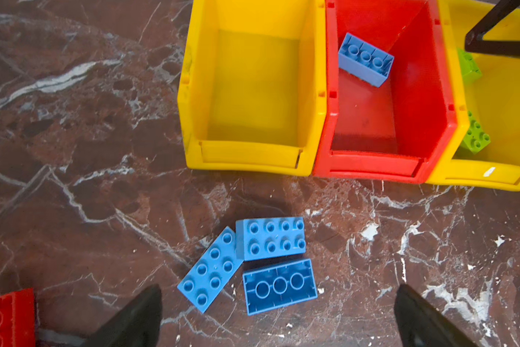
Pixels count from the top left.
direction to move the small lime green lego located at (471, 72) to reach the blue lego located at (363, 60), left or right: left
Moving the small lime green lego located at (471, 72) over to the yellow bin located at (251, 100) requires a horizontal shift in the frame to the left.
